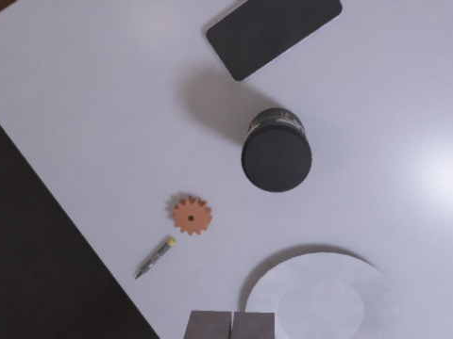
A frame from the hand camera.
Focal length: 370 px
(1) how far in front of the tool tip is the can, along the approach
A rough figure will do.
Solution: 26 cm
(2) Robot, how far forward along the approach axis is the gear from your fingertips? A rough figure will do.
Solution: 35 cm
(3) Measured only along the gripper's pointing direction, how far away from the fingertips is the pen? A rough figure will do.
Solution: 36 cm
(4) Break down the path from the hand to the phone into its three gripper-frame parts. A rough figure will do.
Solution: right 1 cm, up 10 cm, forward 36 cm
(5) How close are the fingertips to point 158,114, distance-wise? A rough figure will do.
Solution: 39 cm
